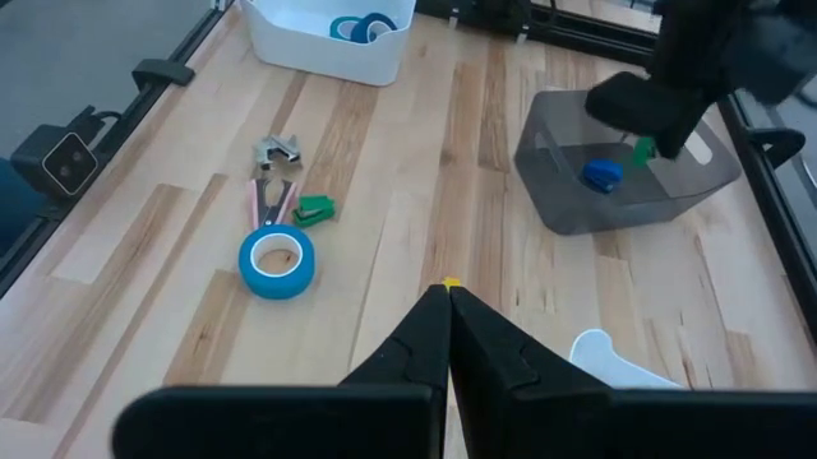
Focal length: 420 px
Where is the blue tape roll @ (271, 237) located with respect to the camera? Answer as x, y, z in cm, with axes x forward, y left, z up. 35.9, 11.8, -0.5
